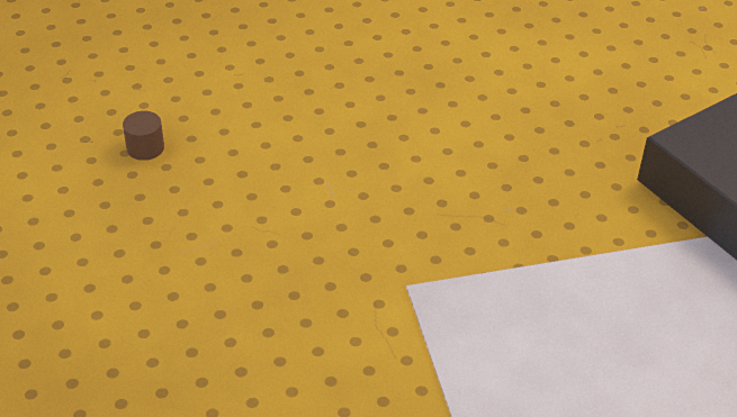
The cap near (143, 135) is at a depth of 0.558 m.
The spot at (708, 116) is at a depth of 0.554 m.
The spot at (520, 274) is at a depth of 0.519 m.
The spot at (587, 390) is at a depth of 0.475 m.
